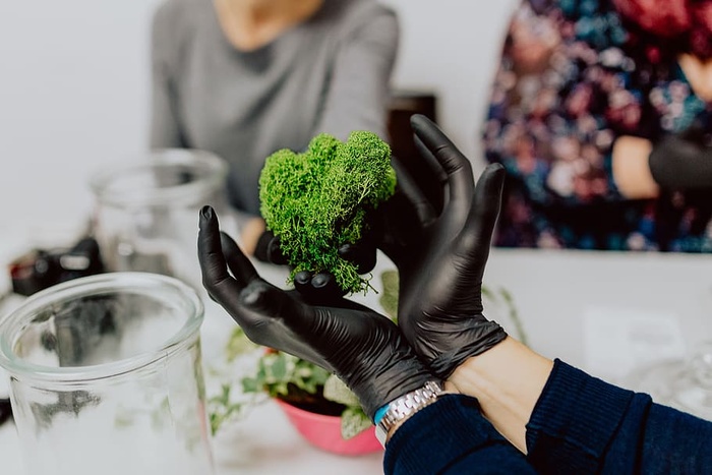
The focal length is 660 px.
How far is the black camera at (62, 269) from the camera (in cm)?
99.3
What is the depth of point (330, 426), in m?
0.71
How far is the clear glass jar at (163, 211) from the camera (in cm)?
98.2
